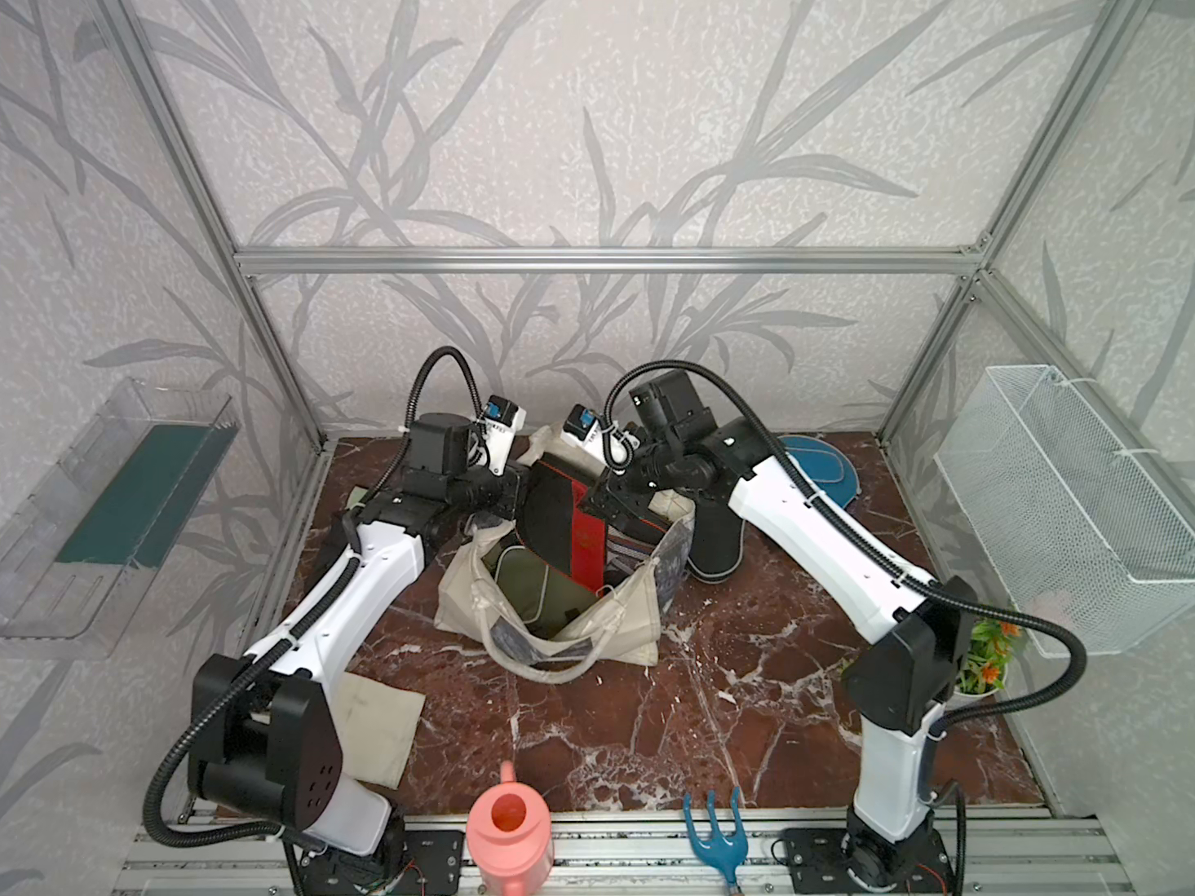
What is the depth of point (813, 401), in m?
1.224
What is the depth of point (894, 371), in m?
1.163
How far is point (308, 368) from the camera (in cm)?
114.2
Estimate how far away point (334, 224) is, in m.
0.935
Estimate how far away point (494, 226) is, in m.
0.940
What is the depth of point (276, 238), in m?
0.947
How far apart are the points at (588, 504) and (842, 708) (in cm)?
51.2
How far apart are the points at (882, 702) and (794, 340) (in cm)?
76.8
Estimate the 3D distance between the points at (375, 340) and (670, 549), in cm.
69.7
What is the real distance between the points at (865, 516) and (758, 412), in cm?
29.4
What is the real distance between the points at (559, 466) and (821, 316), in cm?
57.0
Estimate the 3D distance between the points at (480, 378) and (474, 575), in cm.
54.8
